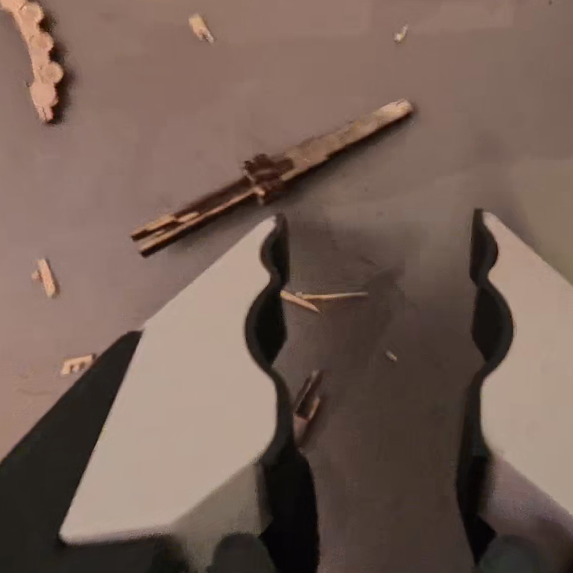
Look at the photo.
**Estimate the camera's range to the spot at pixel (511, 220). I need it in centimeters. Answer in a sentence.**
I'd say 16 cm.

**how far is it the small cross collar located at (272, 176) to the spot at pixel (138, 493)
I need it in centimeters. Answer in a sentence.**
It's about 11 cm.

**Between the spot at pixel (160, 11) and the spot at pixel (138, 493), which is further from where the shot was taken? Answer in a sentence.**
The spot at pixel (160, 11) sits farther back.

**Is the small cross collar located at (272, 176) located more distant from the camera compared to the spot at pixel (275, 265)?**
Yes.

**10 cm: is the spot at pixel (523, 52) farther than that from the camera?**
Yes.

